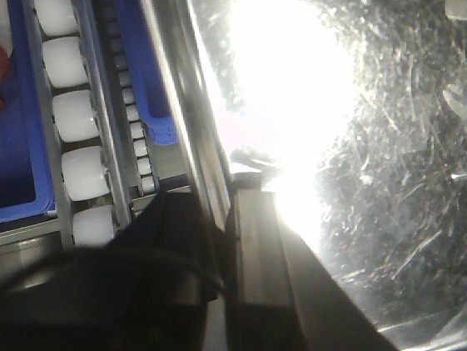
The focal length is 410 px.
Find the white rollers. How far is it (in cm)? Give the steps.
Position in the image: (78, 117)
Edges: (69, 92), (79, 141)
Apparent size = √((79 - 69)² + (141 - 92)²) = 50 px
Real size ≈ 3.4 cm
Distance from the camera = focal length · real size / apparent size = 410 · 3.4 / 50 = 27.9 cm
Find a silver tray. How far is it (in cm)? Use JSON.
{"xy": [386, 160], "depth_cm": 14.6}
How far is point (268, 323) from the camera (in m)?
0.069
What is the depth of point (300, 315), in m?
0.067
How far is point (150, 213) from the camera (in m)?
0.103
